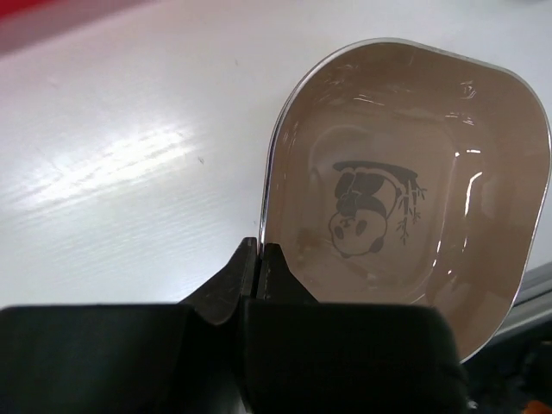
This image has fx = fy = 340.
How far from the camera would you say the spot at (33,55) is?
Maybe 224 mm.
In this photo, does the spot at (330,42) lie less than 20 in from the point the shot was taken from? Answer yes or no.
yes
